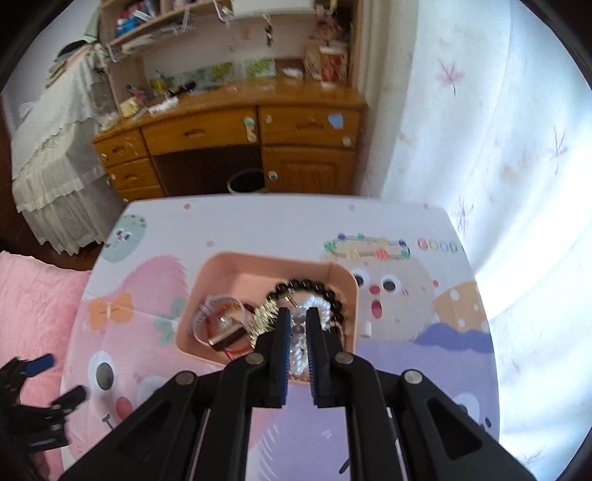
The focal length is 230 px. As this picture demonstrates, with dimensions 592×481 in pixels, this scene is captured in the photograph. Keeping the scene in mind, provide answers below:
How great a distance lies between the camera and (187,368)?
0.22 meters

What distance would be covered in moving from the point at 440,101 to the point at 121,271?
0.62 meters

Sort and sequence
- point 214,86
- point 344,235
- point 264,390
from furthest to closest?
point 214,86
point 344,235
point 264,390

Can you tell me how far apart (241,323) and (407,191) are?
0.41m

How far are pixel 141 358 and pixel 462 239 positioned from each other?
53.0 centimetres

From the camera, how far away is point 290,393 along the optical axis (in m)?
0.21

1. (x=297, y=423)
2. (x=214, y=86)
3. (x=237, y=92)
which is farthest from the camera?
(x=214, y=86)

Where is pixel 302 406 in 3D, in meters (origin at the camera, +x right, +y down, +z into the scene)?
(0.006, 0.159, 0.198)

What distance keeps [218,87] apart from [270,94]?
0.36m

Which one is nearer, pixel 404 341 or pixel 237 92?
pixel 404 341

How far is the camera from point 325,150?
729mm

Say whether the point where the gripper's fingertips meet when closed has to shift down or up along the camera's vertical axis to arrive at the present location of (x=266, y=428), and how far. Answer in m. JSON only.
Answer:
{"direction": "down", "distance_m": 0.144}

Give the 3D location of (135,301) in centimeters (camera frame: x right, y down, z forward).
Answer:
(-23.7, 6.9, 26.6)

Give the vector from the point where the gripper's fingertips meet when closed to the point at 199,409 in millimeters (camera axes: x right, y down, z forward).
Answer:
(-32, 12, -76)

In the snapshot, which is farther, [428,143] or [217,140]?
[217,140]

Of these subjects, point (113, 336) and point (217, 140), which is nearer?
point (113, 336)

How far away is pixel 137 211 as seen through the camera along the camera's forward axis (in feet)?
1.25

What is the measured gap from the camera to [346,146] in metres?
0.71

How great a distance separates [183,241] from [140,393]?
240 millimetres

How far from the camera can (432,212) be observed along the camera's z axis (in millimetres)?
370

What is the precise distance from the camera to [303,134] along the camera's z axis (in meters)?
0.68

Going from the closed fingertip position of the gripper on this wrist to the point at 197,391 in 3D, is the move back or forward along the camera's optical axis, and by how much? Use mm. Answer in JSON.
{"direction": "back", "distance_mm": 72}

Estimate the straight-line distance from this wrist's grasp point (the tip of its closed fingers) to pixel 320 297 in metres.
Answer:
0.14

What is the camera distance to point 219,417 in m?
0.04

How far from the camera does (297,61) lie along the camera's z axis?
821 mm

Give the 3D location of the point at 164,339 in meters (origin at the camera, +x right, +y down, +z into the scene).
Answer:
(-0.168, 0.108, 0.237)

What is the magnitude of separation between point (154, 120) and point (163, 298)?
742mm
